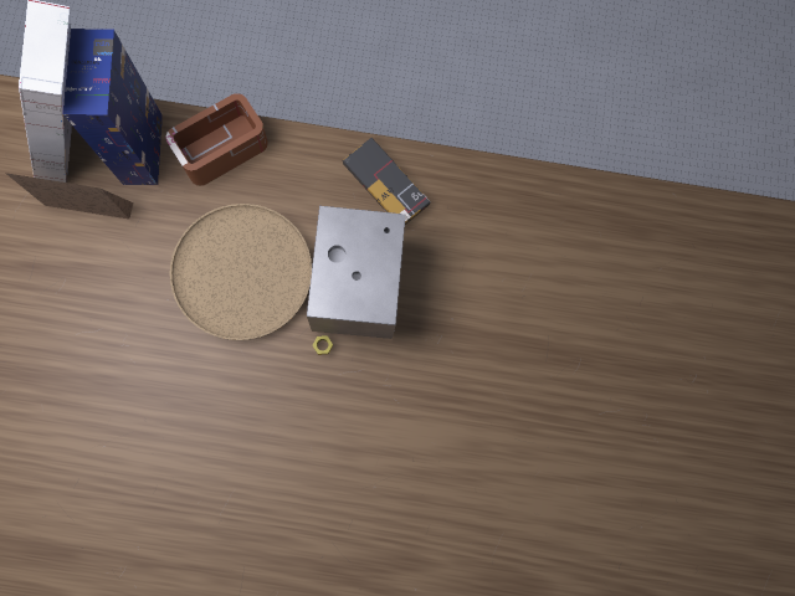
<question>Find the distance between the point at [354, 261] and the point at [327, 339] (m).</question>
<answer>0.090 m</answer>
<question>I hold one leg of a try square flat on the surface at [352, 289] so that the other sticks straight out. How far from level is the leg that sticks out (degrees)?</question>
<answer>90 deg</answer>
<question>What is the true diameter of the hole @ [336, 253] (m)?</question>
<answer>0.016 m</answer>
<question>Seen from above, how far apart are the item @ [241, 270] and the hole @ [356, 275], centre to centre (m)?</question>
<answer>0.109 m</answer>
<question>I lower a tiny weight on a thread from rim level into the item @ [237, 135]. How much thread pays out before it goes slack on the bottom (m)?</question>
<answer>0.033 m</answer>
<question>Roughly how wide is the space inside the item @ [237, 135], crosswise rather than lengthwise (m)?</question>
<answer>0.034 m</answer>
